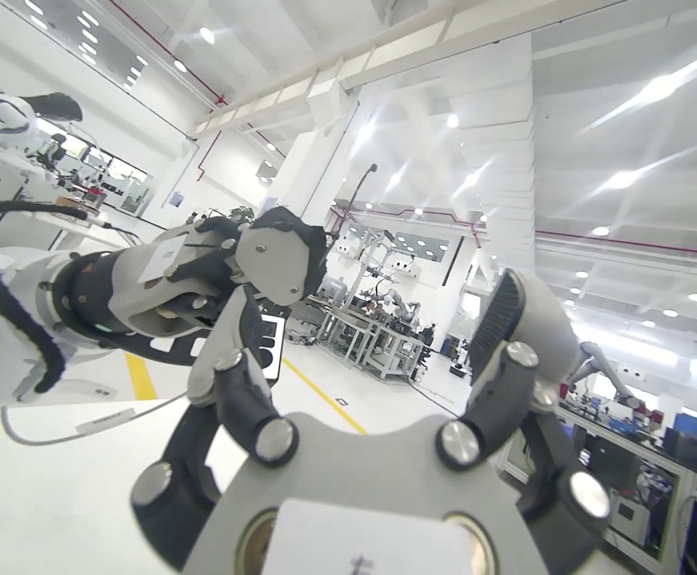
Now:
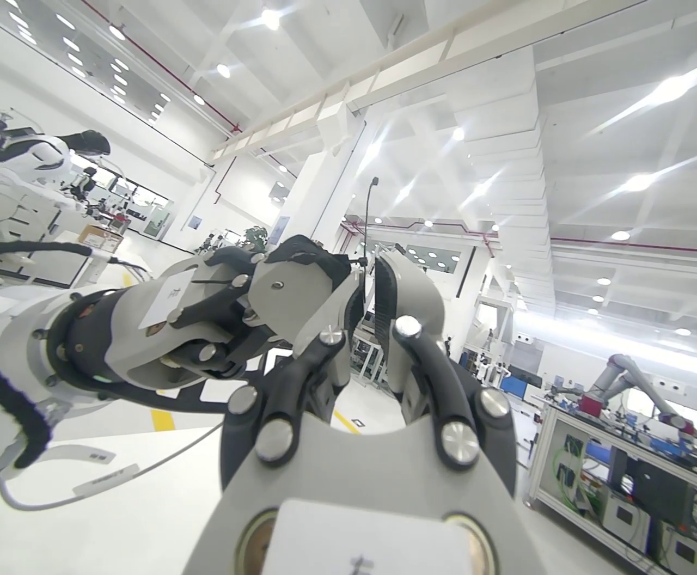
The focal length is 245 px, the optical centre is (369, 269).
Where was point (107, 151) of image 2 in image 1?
[78, 117]
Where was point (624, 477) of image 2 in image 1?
[582, 451]
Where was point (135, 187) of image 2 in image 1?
[110, 159]
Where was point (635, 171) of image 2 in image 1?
[619, 168]
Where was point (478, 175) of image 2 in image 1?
[469, 164]
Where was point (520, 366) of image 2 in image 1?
hidden
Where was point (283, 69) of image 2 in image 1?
[272, 37]
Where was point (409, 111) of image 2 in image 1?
[404, 94]
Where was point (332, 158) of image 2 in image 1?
[323, 139]
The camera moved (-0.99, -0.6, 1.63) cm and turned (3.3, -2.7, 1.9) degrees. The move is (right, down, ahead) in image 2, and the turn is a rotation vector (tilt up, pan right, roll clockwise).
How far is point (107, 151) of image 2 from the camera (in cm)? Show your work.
Match in image 1: (78, 117)
Lens distortion: small
With the camera's turn undone = (78, 117) rotated by (-3.3, 2.7, -1.9) degrees = (108, 152)
Disparity in x = 108 - 107 = 1 px, too small to triangulate
Estimated depth ≈ 200.8 cm
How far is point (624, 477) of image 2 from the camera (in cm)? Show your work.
Match in image 1: (582, 451)
Lens distortion: small
With the camera's turn undone = (582, 451) rotated by (-3.3, 2.7, -1.9) degrees = (621, 475)
Disparity in x = 621 - 624 = -3 px, too small to triangulate
Estimated depth ≈ 220.7 cm
